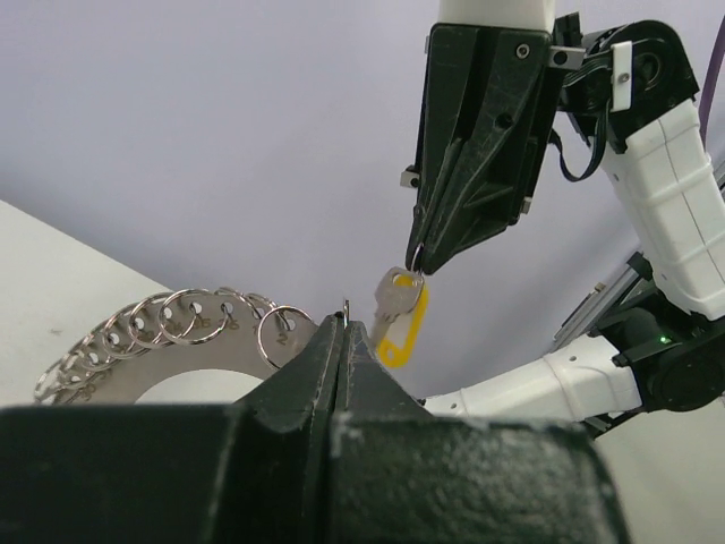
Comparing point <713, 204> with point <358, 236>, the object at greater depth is point <358, 236>.
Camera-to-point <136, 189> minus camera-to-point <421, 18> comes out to 3.5 inches.
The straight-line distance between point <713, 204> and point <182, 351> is 14.9 inches.
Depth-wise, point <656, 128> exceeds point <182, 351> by 5.8 inches.
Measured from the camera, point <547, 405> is 15.7 inches away.
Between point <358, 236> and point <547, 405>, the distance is 14.7 inches.
